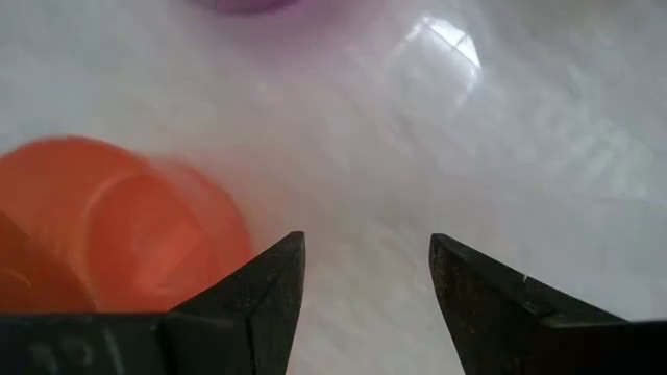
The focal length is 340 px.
what is distance between the red bowl @ (126, 229) and the surface at (364, 265)
Roughly is fine. Answer in a sentence. Not visible? Then just say N/A.
Going straight from the red bowl @ (126, 229) to the surface at (364, 265) covers 5 inches.
From the surface at (67, 260), how far is the surface at (396, 181)? Roughly is fine. Answer in a sentence.
From the surface at (67, 260) to the surface at (396, 181) it is 7 inches.
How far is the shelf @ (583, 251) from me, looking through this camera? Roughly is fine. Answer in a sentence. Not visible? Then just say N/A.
N/A
What distance is the surface at (58, 259) from the camera at? Roughly is fine. Answer in a sentence.
The camera depth at the surface at (58, 259) is 7 inches.
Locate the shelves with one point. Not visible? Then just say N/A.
N/A
